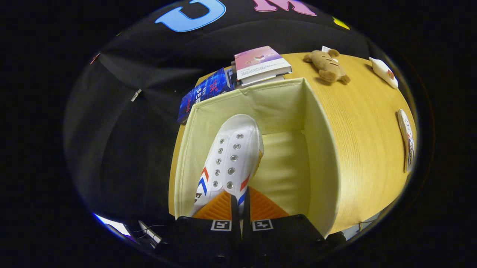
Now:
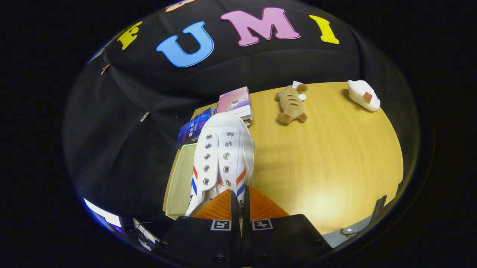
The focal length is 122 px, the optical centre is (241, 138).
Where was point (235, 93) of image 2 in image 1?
[256, 51]
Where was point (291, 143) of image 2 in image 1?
[343, 106]
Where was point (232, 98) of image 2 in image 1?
[254, 55]
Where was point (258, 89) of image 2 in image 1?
[281, 52]
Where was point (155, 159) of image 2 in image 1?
[153, 145]
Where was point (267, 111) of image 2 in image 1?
[299, 70]
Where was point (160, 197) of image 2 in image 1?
[164, 190]
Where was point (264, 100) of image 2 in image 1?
[290, 62]
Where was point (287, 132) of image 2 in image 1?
[333, 92]
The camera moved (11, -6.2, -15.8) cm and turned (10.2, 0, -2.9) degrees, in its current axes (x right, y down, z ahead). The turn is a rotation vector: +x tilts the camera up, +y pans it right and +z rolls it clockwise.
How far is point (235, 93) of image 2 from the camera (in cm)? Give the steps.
In image 1: (256, 51)
Lens distortion: too large to triangulate
Depth by eye ≈ 59.7 cm
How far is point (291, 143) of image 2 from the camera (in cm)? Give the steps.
In image 1: (343, 106)
Lens distortion: too large to triangulate
Depth by eye ≈ 41.3 cm
